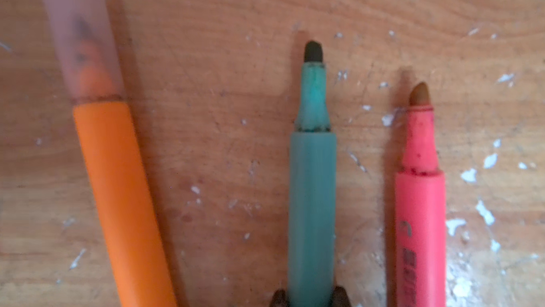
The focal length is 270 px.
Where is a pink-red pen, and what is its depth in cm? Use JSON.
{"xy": [421, 251], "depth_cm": 8.3}
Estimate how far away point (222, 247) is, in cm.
9.9
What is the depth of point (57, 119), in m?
0.096
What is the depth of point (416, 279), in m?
0.085
